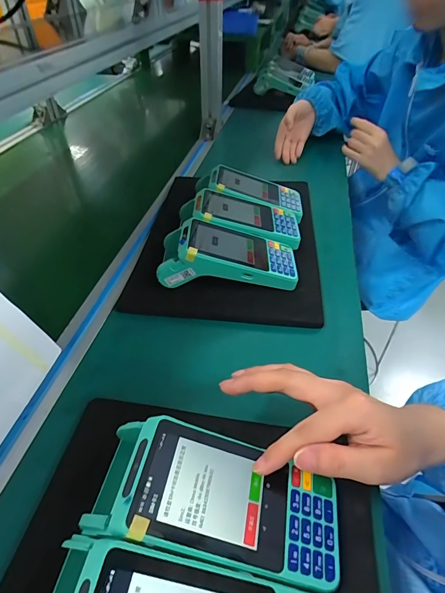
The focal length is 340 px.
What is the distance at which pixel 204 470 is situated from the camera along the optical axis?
0.235 m

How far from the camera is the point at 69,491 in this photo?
27.9 cm

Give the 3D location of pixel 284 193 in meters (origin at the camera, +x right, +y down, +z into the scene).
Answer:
(0.098, -0.165, 0.548)

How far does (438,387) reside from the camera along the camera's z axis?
1.036ft

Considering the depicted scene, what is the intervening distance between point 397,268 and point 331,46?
744mm

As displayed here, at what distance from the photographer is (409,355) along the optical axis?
175.3 cm

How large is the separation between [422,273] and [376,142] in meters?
0.288

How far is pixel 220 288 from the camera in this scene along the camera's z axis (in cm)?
41.6

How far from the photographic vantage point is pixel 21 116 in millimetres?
906

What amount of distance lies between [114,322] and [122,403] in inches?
4.17

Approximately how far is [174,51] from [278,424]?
165.6 cm

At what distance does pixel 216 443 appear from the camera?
25.0 centimetres

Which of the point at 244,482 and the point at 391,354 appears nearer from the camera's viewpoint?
the point at 244,482

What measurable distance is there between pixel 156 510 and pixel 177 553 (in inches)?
1.01

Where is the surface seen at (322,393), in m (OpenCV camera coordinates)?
(0.073, 0.071, 0.250)

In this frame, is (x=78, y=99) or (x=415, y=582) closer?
(x=415, y=582)

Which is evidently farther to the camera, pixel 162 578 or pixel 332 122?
pixel 332 122

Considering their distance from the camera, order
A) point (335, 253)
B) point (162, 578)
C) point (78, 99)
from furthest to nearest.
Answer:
point (78, 99), point (335, 253), point (162, 578)

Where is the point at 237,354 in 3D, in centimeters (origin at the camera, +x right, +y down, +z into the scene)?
(1.6, 6.2, 36.5)

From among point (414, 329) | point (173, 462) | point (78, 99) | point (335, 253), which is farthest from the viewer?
point (414, 329)

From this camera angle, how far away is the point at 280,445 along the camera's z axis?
0.233 meters

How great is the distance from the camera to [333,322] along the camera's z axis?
399mm

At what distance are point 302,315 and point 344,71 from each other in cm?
61.9
